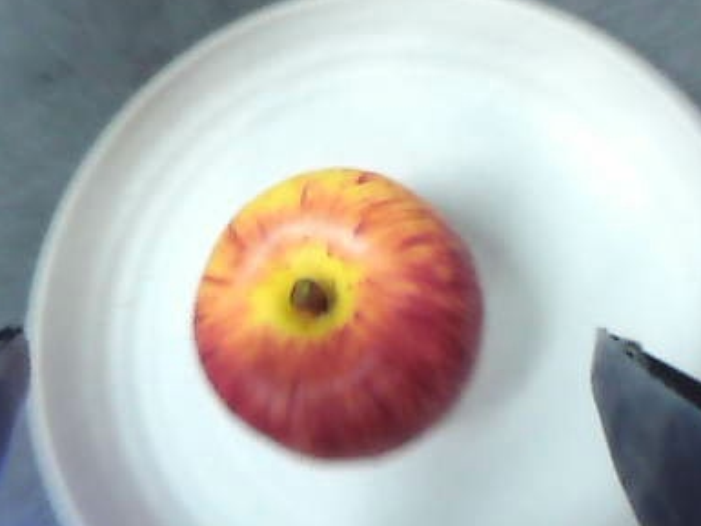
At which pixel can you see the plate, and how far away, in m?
[607,177], 0.242 m

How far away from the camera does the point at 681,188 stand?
23.3 centimetres

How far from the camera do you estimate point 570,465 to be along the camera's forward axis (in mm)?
229

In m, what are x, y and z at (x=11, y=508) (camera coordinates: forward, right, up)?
(0.249, -0.100, -0.072)

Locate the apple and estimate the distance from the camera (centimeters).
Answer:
[337, 306], 17.9 centimeters

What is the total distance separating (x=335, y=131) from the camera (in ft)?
0.862

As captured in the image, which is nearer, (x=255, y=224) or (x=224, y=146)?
(x=255, y=224)

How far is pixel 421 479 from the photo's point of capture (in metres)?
0.088

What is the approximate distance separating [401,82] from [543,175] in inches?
2.11

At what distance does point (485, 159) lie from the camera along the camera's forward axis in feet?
0.833

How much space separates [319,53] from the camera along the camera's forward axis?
256 millimetres

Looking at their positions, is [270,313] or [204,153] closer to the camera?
[270,313]

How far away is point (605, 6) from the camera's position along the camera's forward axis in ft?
0.869

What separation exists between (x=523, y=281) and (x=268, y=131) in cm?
9.2

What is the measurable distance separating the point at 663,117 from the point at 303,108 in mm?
108

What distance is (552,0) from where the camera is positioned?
10.53 inches

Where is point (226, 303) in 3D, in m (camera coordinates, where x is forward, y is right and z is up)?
(0.185, -0.028, -0.009)

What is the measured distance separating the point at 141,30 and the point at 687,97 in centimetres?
18.2

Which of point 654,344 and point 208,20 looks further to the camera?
point 208,20
